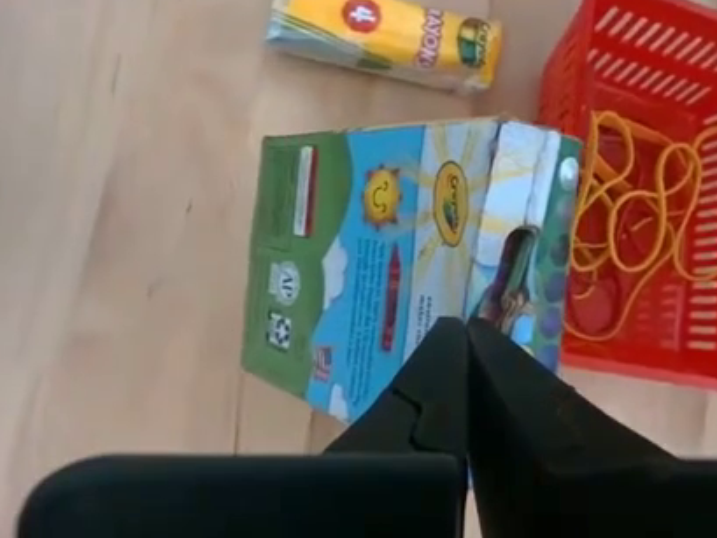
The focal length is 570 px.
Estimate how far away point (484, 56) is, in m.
0.24
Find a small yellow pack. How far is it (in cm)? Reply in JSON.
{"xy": [340, 23], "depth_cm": 22.1}
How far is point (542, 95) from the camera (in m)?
0.27
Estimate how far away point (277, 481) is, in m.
0.03
